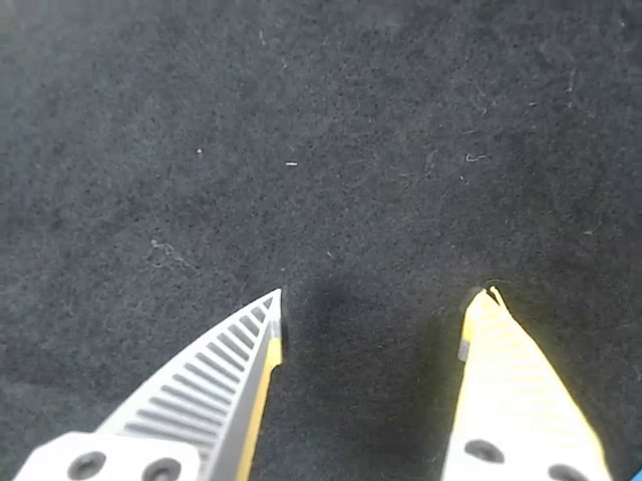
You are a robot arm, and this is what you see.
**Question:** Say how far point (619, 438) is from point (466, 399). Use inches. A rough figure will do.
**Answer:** 4

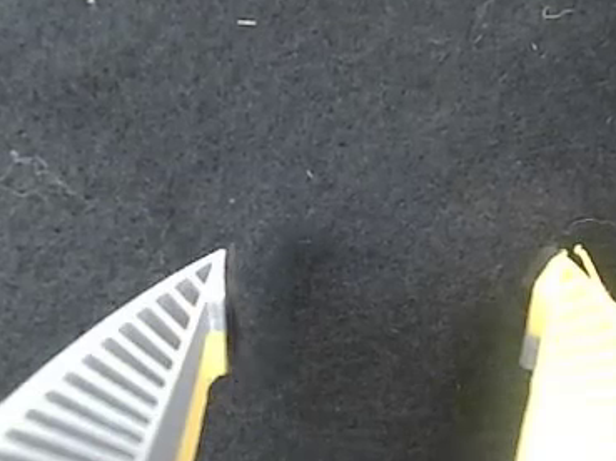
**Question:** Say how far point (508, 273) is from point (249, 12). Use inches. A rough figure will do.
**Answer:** 3

